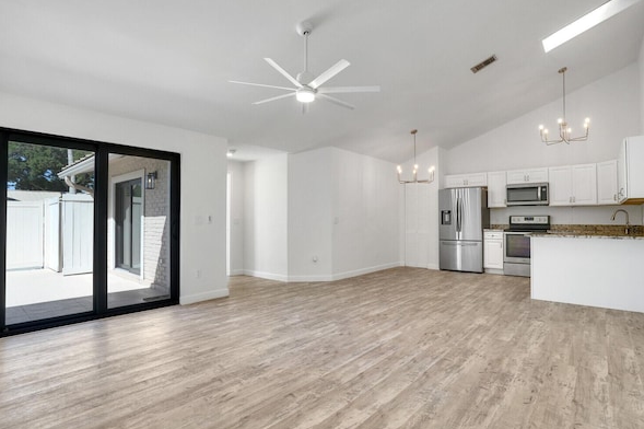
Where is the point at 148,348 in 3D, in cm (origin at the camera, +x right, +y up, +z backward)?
(-162, -125, -321)

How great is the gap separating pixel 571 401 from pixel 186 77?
4415mm

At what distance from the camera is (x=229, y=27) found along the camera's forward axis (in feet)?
10.4

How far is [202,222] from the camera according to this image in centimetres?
524

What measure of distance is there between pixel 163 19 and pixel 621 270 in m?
5.85

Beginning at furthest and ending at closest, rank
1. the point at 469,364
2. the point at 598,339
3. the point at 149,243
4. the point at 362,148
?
the point at 362,148 → the point at 149,243 → the point at 598,339 → the point at 469,364

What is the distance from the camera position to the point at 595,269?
14.6ft

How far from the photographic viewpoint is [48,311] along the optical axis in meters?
4.03

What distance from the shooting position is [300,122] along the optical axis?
5.46 metres

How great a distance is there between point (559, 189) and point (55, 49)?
806 cm

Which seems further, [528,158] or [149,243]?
[528,158]

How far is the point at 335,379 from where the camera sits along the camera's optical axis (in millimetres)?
2481

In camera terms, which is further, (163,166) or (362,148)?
(362,148)

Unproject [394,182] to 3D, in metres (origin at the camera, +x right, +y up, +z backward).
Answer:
(1.82, 0.81, -8.55)

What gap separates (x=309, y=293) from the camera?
5537 mm

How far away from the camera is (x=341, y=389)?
2325mm

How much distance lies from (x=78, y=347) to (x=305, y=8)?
378 cm

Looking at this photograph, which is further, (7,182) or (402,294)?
(402,294)

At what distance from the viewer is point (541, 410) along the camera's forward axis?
6.55ft

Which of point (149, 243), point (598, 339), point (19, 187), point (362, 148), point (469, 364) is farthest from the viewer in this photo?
point (362, 148)

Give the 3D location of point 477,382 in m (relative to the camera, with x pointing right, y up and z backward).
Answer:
(1.10, -1.19, -2.37)

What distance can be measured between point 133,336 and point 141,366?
90 cm

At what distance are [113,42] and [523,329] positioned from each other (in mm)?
4858
